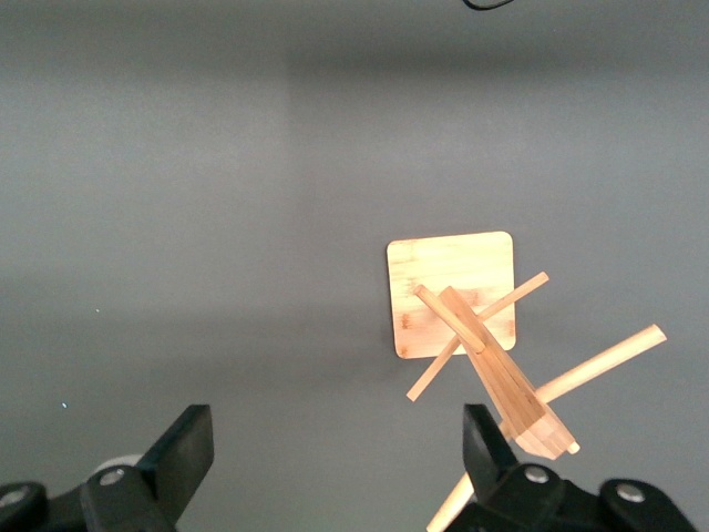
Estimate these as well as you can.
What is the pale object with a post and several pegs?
A mug rack
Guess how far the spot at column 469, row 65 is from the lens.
around 53 cm
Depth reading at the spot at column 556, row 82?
around 53 cm
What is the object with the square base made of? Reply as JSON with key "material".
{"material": "wood"}
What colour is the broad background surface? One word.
Grey
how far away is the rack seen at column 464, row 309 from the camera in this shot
around 46 cm
